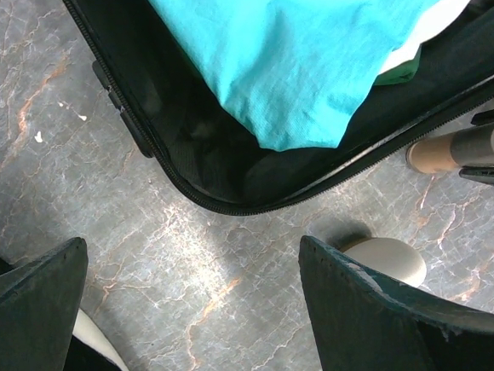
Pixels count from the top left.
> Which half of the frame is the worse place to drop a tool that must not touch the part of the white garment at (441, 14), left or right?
right
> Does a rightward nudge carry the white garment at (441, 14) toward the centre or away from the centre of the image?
away from the centre
